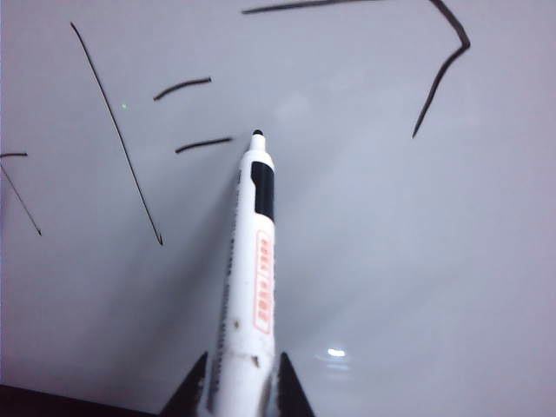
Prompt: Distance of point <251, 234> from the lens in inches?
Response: 4.7

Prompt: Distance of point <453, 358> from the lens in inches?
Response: 9.4

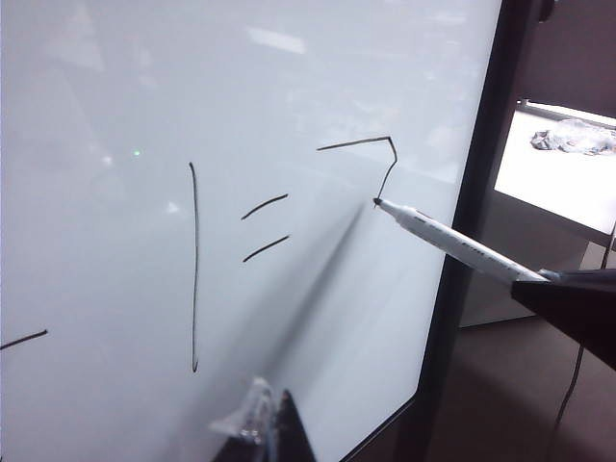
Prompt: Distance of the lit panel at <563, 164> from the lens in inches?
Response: 39.7

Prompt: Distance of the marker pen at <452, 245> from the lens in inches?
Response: 10.7

